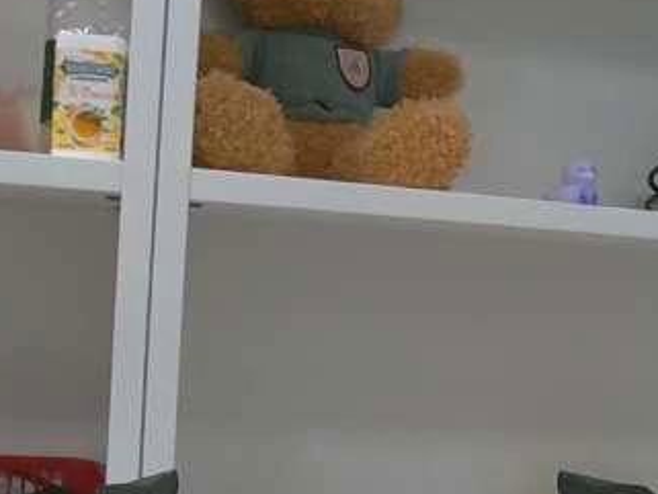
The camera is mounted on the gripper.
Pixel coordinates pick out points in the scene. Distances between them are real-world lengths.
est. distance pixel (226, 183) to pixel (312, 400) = 31.6 cm
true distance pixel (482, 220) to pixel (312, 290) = 25.4 cm
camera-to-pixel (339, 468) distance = 73.4 cm
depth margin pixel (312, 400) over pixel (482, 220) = 22.3 cm
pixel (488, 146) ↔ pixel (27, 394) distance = 47.0 cm
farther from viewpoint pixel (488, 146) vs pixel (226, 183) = Pixel (488, 146)
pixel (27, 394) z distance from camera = 67.0 cm
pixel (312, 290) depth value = 72.7 cm
